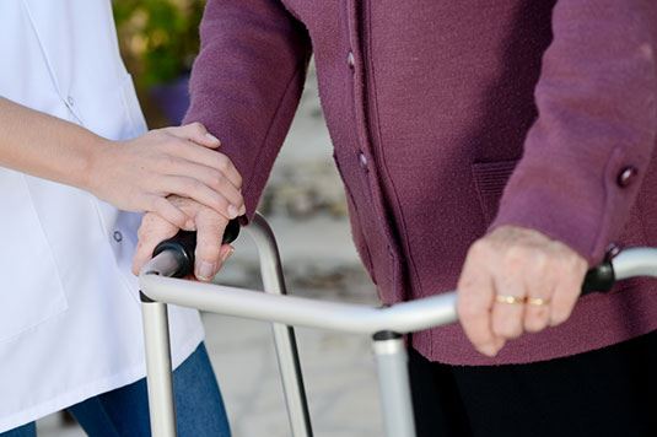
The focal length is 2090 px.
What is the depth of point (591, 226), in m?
1.587
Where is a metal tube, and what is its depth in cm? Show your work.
Position in the image: (302, 307)
Opposite edges: (143, 287), (454, 319)
Size in pixels = √((454 - 143)² + (319 - 287)²) = 313 px
Physical size ≈ 24.3 cm
Distance = focal length · physical size / size in pixels = 2090 · 24.3 / 313 = 162.3 cm
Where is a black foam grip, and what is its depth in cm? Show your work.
Position in the image: (189, 247)
Opposite edges: (154, 255), (238, 227)
Size in pixels = √((238 - 154)² + (255 - 227)²) = 89 px
Physical size ≈ 8.1 cm
Distance = focal length · physical size / size in pixels = 2090 · 8.1 / 89 = 190.2 cm
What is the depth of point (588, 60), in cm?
161.3
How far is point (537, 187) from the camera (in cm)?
160.0
